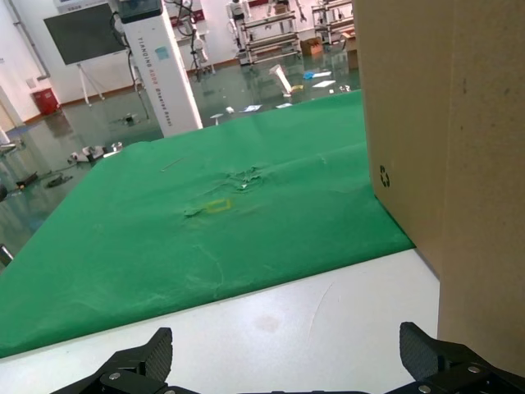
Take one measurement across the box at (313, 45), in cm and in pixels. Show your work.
True span ≈ 41.4 cm
Opposite edges: (301, 49), (322, 44)
Apparent span = √((322 - 301)² + (49 - 44)²) = 22 px
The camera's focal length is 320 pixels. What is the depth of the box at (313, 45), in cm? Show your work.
Distance from the camera = focal length × true span / apparent span = 320 × 41.4 / 22 = 602.2 cm
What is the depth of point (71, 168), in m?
3.301
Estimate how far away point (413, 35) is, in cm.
20.8
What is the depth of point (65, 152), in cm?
387.7
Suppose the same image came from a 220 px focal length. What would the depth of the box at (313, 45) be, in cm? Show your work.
Distance from the camera = focal length × true span / apparent span = 220 × 41.4 / 22 = 414.0 cm
